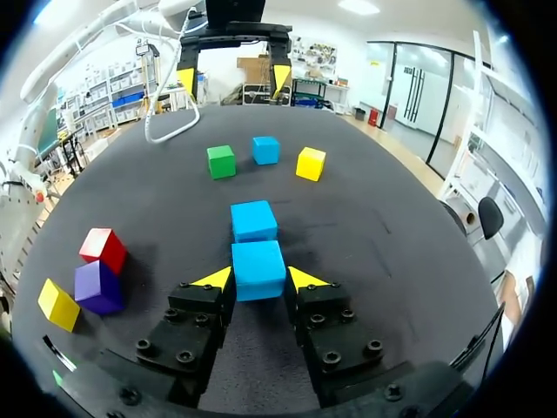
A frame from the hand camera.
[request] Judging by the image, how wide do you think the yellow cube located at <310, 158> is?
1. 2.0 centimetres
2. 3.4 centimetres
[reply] 2
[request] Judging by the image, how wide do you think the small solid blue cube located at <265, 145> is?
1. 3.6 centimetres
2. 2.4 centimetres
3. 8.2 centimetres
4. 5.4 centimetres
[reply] 1
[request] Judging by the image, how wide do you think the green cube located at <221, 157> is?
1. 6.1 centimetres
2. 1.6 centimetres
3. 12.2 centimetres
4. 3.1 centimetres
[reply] 4
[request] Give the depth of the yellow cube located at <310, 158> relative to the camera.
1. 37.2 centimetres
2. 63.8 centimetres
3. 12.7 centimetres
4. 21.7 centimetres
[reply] 4
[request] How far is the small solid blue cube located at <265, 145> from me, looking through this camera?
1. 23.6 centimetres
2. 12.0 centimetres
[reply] 1
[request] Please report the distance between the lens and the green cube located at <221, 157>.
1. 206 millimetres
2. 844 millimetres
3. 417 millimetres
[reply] 1
